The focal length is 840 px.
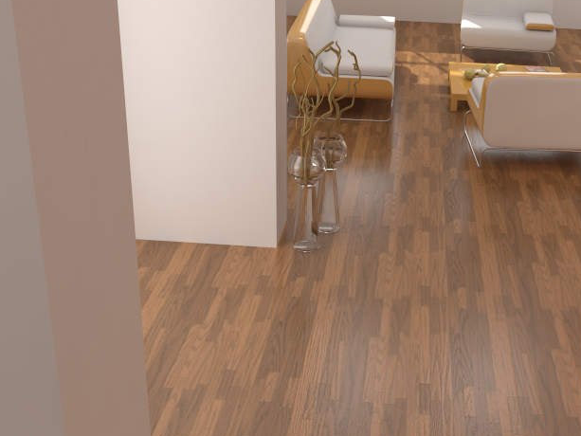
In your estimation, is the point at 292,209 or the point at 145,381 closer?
the point at 145,381

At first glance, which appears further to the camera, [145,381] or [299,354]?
[299,354]

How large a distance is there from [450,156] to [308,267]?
73.7 inches

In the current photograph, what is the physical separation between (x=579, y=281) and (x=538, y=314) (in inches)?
16.4

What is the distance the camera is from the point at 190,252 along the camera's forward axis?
4494 millimetres

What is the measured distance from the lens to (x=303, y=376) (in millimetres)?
3502

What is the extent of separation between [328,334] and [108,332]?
1.85 m

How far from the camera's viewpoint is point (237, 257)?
4444mm

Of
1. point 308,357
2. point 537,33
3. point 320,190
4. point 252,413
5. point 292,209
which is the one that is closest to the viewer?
point 252,413

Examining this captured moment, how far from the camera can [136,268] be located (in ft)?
7.28

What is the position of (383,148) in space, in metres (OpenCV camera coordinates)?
(0.66, -0.49, 5.90)

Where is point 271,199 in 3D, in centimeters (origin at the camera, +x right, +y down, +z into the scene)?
(-10, -10, 442)

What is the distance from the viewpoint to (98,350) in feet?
6.51

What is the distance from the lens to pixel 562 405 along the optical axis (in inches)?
130

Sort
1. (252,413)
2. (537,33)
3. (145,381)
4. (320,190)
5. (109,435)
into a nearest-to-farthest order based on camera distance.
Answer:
(109,435), (145,381), (252,413), (320,190), (537,33)

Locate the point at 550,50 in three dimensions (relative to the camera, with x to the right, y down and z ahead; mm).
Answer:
(2716, -1749, 8534)

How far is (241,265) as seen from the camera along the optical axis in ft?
14.3

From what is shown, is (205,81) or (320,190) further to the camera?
(320,190)

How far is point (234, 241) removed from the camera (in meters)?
4.56

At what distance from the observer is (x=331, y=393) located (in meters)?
3.40

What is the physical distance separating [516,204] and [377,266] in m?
1.20

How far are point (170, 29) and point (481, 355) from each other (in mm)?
2126

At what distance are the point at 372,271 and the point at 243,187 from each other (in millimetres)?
801
